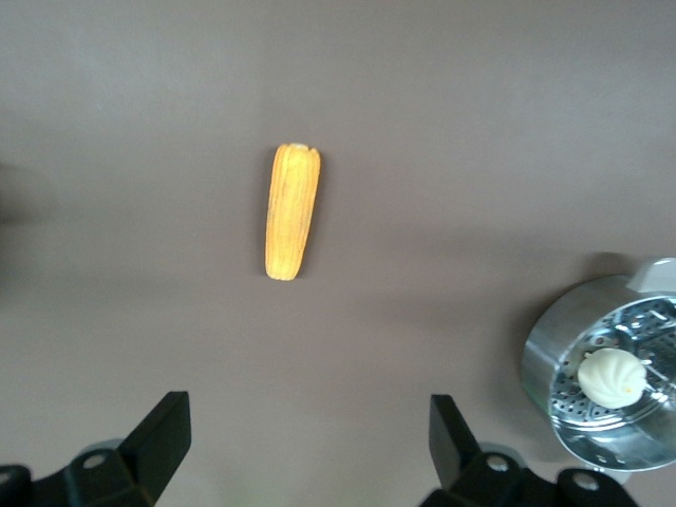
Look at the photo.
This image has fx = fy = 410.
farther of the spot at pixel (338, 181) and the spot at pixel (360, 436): the spot at pixel (360, 436)
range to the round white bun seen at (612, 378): 20.7 inches
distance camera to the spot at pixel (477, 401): 22.4 inches
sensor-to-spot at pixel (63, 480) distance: 3.9 inches
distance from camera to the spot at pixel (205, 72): 17.5 inches
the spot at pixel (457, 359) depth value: 21.6 inches
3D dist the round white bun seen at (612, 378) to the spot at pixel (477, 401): 6.8 inches
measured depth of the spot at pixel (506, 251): 20.2 inches
